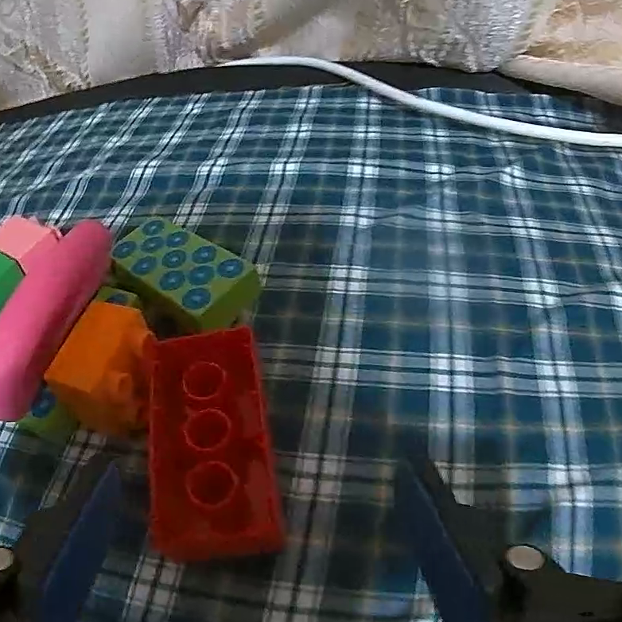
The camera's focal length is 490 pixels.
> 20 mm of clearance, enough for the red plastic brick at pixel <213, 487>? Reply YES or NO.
NO
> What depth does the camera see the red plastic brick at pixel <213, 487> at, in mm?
120 mm
